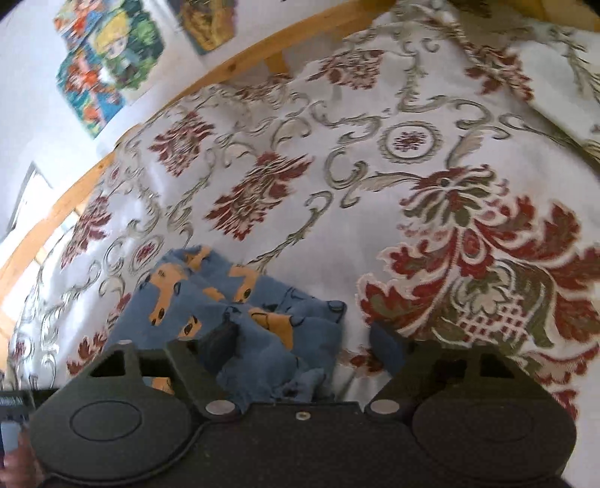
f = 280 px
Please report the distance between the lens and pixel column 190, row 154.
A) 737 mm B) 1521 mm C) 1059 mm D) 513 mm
D
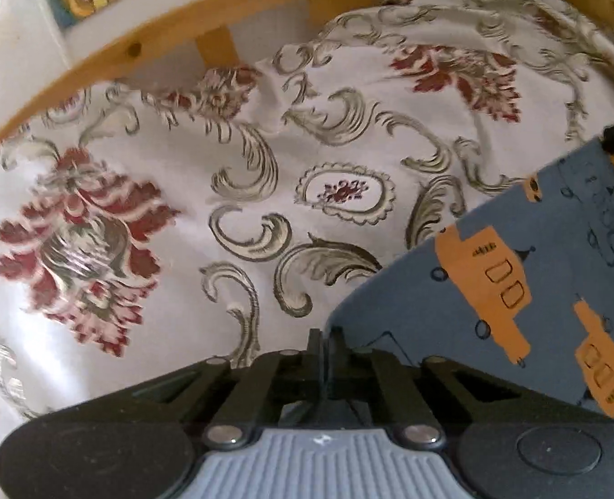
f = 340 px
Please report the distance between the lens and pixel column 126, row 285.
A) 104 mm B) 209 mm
B
